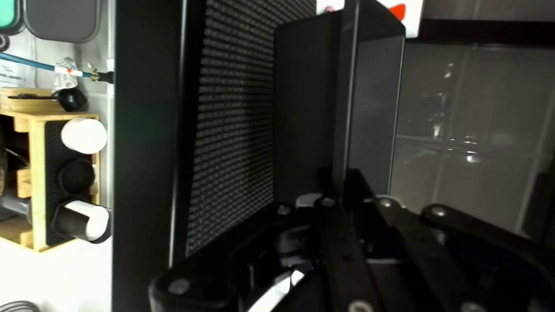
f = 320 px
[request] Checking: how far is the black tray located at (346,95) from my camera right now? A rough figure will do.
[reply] 15 centimeters
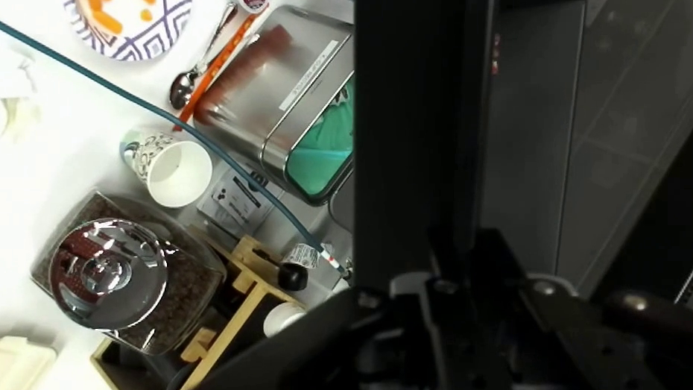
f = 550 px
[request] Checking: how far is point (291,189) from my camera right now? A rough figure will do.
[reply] 73 centimeters
